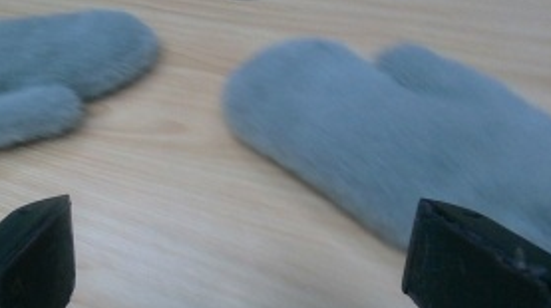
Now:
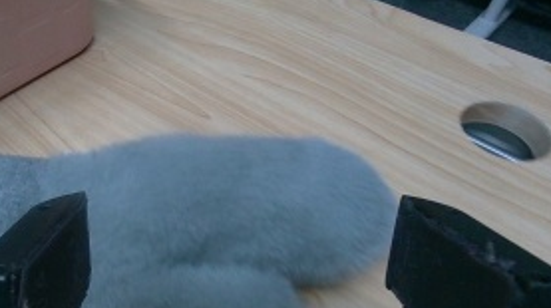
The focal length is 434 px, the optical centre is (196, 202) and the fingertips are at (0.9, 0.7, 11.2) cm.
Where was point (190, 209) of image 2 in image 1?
out of view
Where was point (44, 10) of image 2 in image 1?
out of view
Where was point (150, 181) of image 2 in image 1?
out of view
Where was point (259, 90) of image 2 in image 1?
[63, 4]
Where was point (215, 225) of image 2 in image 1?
[9, 66]
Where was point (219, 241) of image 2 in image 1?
[13, 77]
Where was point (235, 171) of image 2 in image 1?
[22, 33]
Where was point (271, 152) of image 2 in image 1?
[51, 19]
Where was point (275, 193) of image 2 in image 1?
[53, 38]
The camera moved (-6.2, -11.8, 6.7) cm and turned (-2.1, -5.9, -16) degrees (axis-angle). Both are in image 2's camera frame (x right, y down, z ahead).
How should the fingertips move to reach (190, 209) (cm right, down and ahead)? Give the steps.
In image 1: out of view, so can't triangulate
Depth ~ 18.2 cm
Right of the camera = (x - centre x) * depth / focal length = (190 - 196) * 18.2 / 434 = -0.3 cm
Down from the camera = (y - centre y) * depth / focal length = (209 - 202) * 18.2 / 434 = 0.3 cm
Offset = (right, down, depth) - fingertips = (-0.3, 0.3, 18.2) - (0.9, 0.7, 11.2) = (-1.2, -0.4, 7.0) cm
Between the fingers? no
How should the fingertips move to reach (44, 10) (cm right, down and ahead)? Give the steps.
In image 1: out of view, so can't triangulate
Depth ~ 25.6 cm
Right of the camera = (x - centre x) * depth / focal length = (44 - 196) * 25.6 / 434 = -9.0 cm
Down from the camera = (y - centre y) * depth / focal length = (10 - 202) * 25.6 / 434 = -11.3 cm
Offset = (right, down, depth) - fingertips = (-9.0, -11.3, 25.6) - (0.9, 0.7, 11.2) = (-9.9, -12.0, 14.4) cm
Between the fingers? no
